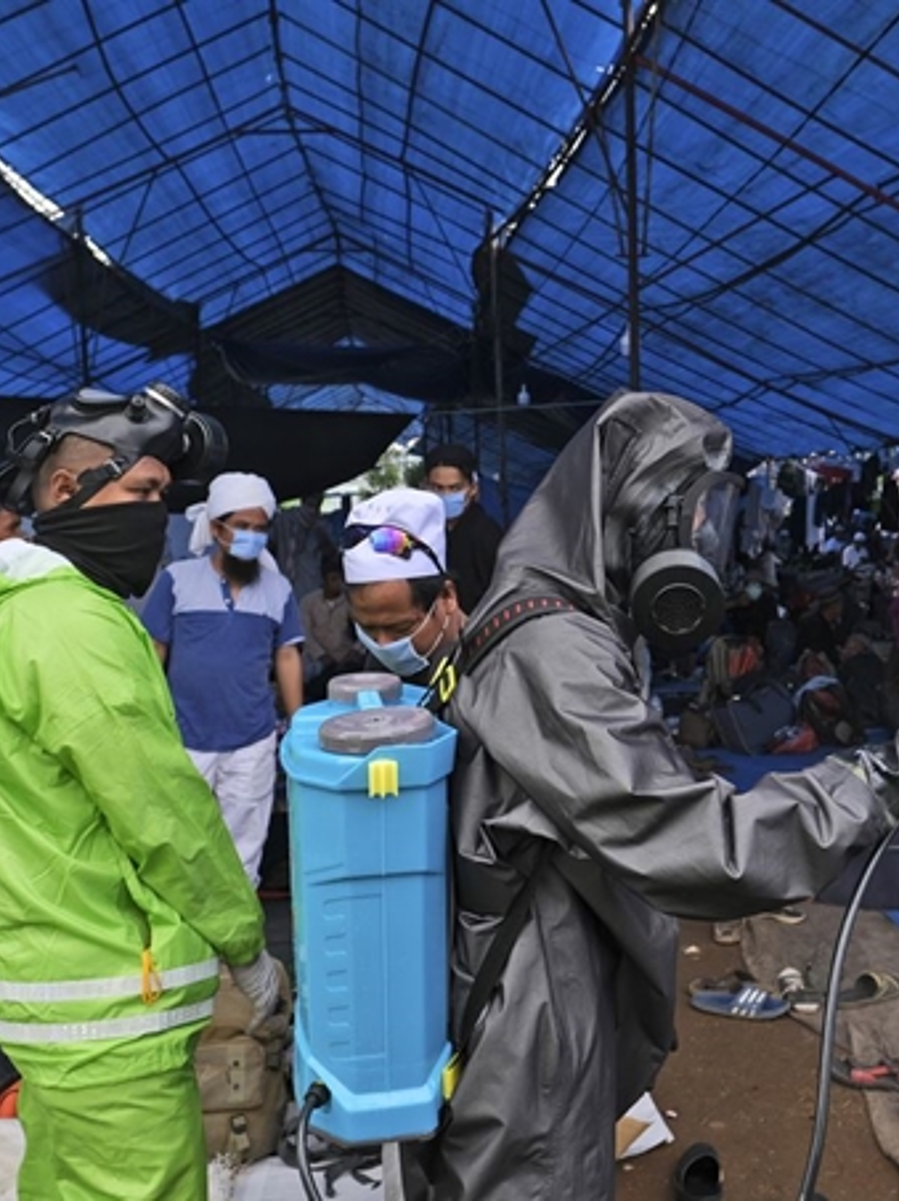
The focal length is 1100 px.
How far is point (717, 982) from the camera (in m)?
4.383
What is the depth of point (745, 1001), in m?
4.156
